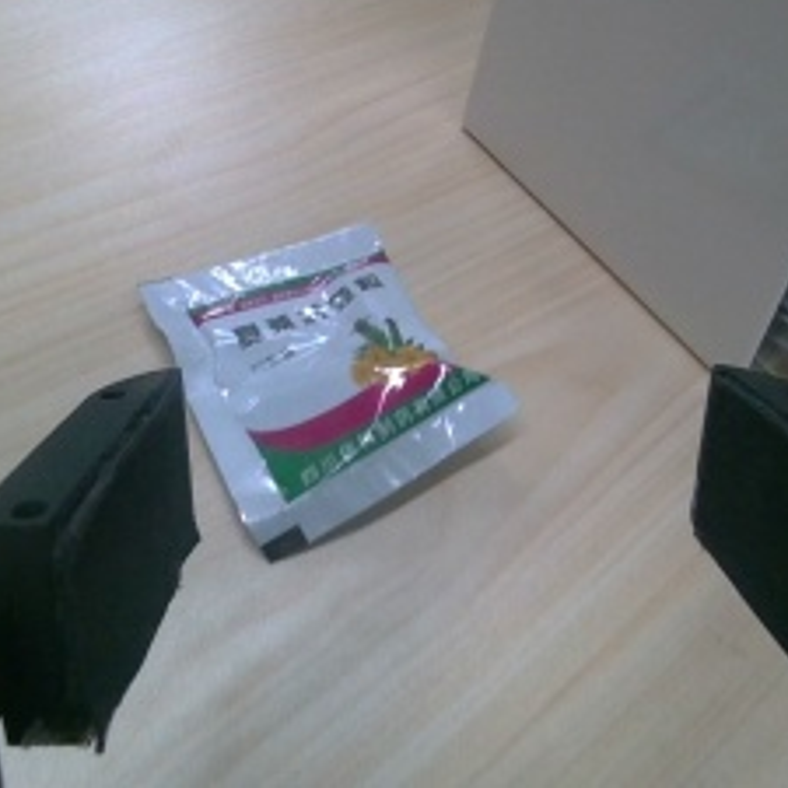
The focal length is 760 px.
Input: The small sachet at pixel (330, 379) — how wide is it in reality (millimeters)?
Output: 65 mm.
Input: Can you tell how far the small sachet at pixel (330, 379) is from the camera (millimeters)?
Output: 188 mm.
